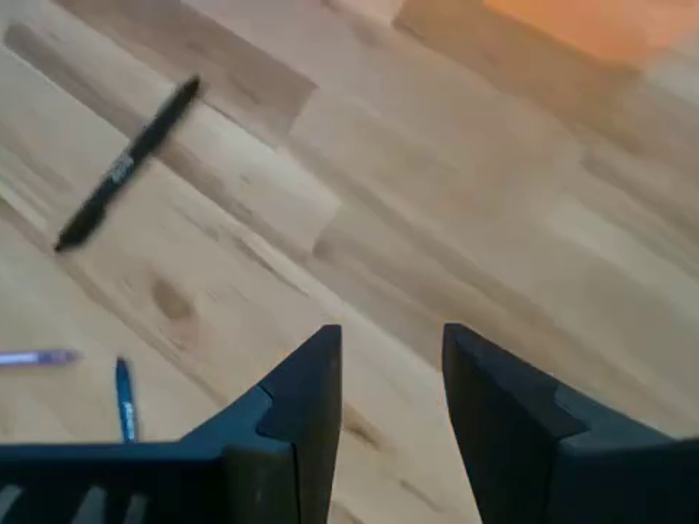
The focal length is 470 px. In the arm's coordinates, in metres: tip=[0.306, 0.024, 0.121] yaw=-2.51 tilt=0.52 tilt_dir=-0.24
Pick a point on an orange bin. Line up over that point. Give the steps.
Orange bin: pixel (621, 29)
Spot straight below the gripper: (465, 309)
Gap right in the image ≈ 0.071 m
Gap up in the image ≈ 0.130 m
Image right, in the arm's axes = (cos(yaw), sin(yaw)) = (cos(-2.51), sin(-2.51)) = (-0.807, -0.590)
Image up, in the arm's axes = (-sin(yaw), cos(yaw)) = (0.590, -0.807)
Move = gap right × image right + gap up × image up = 0.071 × (-0.807, -0.590) + 0.130 × (0.590, -0.807) = (0.019, -0.147) m
Target = tip + move = (0.306, 0.024) + (0.019, -0.147) = (0.325, -0.123) m
Distance to move = √(0.019² + (-0.147)²) = 0.148 m
Lined up before moving (within 0.02 m)? 0.148 ≥ 0.02, so no
